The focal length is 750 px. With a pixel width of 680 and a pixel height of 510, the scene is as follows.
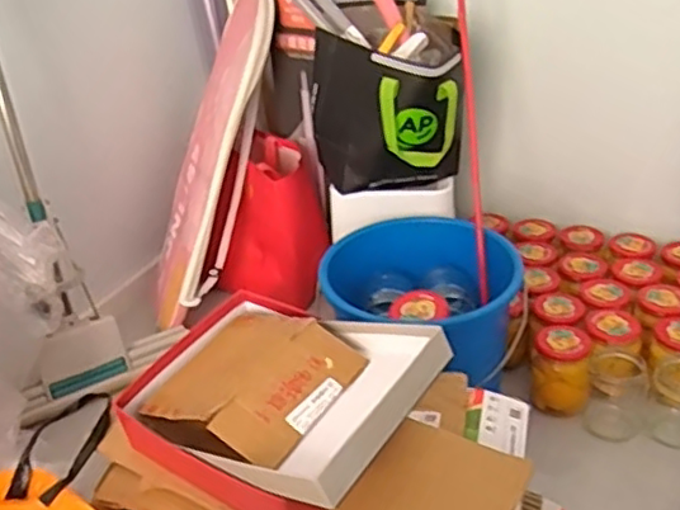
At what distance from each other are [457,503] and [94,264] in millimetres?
872

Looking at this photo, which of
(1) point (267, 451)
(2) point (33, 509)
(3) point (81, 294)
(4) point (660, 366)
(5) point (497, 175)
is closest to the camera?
(1) point (267, 451)

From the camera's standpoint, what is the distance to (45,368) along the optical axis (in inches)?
46.94

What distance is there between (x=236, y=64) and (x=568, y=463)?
2.890 feet

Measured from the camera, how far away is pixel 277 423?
79.0cm

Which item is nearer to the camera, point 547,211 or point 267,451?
point 267,451

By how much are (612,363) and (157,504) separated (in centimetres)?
68.2

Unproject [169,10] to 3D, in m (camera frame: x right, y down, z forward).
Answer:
(-0.320, -0.458, 1.403)

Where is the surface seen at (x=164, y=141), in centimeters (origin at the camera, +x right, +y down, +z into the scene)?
(-33.7, -21.8, 143.5)

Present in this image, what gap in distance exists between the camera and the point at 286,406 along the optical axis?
2.631 feet

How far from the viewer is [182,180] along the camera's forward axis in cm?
141.9

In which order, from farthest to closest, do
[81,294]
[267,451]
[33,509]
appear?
1. [81,294]
2. [33,509]
3. [267,451]

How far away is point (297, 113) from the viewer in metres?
1.41

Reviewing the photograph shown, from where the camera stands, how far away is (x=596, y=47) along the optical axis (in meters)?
1.30

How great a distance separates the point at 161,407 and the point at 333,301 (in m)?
0.34

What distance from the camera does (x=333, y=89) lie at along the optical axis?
3.879 feet

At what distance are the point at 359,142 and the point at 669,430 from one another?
649 millimetres

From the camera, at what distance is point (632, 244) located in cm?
132.5

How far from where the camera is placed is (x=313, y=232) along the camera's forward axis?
140.4 cm

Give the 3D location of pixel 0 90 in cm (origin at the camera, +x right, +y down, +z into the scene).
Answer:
(-49.4, -23.9, 109.0)

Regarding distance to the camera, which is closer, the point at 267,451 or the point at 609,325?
the point at 267,451

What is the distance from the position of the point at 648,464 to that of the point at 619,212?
453 millimetres

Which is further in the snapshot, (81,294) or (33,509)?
(81,294)
